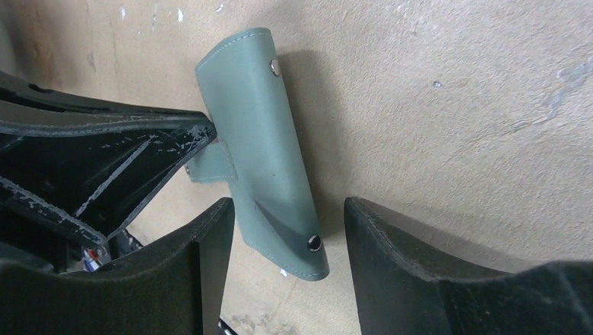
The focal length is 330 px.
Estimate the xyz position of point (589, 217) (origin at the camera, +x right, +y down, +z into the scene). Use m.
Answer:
(0.087, 0.015, 0.098)

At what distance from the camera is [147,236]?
33.0 cm

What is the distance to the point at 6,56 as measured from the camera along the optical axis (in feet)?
1.242

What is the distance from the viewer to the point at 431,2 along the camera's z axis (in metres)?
0.108

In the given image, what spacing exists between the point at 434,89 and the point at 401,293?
0.240 feet

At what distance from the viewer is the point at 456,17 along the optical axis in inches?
4.12

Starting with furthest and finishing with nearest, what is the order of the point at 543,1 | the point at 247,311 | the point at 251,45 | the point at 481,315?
1. the point at 247,311
2. the point at 251,45
3. the point at 543,1
4. the point at 481,315

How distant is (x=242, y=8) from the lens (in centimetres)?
16.1

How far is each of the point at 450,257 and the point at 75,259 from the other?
0.160 metres

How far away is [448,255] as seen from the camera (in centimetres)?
8.4

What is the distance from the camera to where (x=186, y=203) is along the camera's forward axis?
25.6 centimetres

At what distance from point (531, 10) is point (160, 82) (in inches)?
8.23

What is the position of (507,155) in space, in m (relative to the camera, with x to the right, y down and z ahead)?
(0.068, -0.004, 0.107)

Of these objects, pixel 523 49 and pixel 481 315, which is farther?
pixel 523 49

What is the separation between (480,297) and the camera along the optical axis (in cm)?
4.6

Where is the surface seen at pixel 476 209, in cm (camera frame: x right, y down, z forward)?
(6.4, 1.5, 11.8)

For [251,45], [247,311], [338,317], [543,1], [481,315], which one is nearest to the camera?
[481,315]

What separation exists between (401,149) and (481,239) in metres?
0.044

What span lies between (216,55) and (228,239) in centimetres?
7.9

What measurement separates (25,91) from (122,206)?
6.6cm

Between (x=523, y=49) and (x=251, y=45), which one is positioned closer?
(x=523, y=49)

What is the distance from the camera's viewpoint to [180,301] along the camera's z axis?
0.078 m

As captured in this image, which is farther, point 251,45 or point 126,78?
point 126,78
